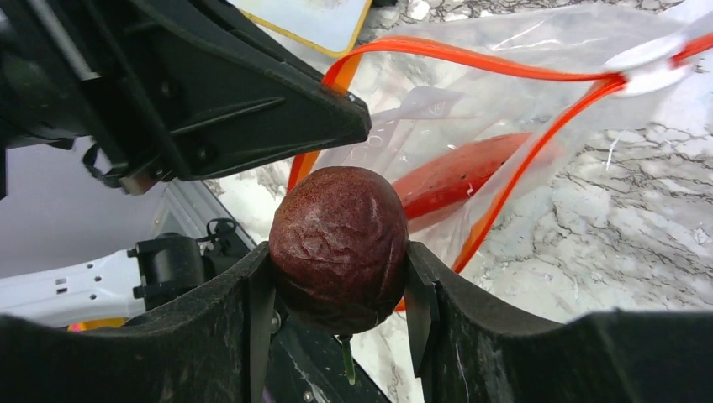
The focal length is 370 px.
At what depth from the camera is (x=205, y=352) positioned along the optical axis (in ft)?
0.239

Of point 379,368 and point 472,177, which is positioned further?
point 379,368

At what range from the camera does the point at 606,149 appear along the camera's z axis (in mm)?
282

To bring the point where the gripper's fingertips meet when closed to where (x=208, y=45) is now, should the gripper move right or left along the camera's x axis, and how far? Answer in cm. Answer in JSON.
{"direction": "left", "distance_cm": 4.7}

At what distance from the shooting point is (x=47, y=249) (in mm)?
599

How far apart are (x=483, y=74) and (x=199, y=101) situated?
0.917 ft

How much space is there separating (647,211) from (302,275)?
0.269m

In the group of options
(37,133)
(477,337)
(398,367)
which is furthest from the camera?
(398,367)

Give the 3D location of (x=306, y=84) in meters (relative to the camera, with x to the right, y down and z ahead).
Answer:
(-0.020, -0.046, 0.141)

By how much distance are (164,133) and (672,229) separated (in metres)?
0.320

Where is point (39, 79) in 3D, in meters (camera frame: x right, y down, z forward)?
(-0.127, -0.049, 0.142)

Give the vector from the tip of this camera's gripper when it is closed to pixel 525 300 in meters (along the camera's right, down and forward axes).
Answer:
(0.146, 0.062, 0.154)

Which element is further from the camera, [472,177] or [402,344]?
[402,344]

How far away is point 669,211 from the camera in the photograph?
0.255m

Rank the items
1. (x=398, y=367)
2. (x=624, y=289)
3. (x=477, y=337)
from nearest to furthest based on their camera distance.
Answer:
1. (x=477, y=337)
2. (x=624, y=289)
3. (x=398, y=367)

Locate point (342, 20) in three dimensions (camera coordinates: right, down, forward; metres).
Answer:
(-0.019, -0.208, 0.411)

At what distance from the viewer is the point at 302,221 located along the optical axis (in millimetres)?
122

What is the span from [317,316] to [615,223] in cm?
25.6

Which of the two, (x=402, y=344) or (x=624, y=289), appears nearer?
(x=624, y=289)

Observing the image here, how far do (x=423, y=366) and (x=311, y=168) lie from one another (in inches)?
4.23

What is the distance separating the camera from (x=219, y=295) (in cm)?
8.9

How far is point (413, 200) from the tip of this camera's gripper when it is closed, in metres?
0.103

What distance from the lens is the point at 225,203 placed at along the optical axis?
0.570m

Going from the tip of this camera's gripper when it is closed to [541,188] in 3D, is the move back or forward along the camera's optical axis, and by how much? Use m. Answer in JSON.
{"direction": "forward", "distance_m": 0.157}

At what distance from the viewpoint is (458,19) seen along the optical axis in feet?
1.204

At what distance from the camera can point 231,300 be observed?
0.089m

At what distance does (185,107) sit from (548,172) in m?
0.278
